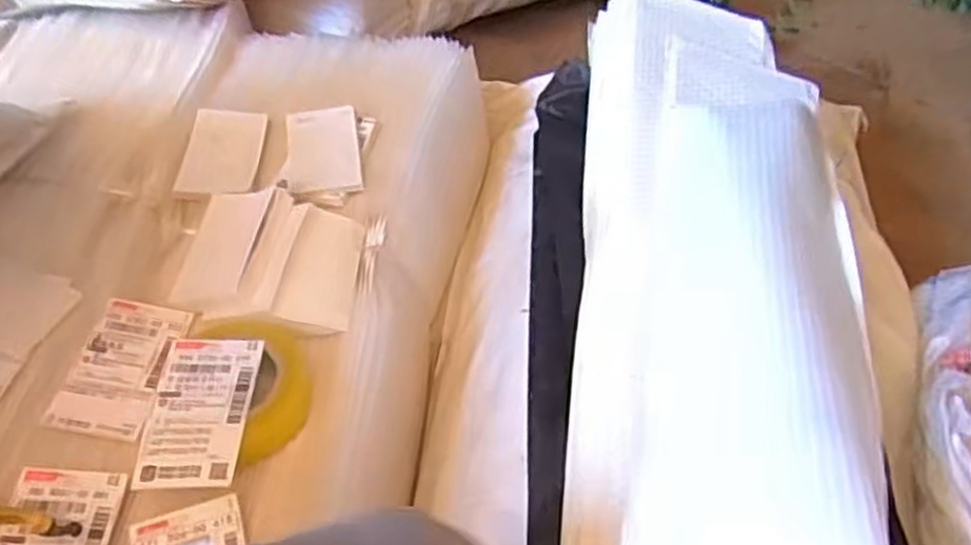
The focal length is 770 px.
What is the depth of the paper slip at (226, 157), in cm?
81.5
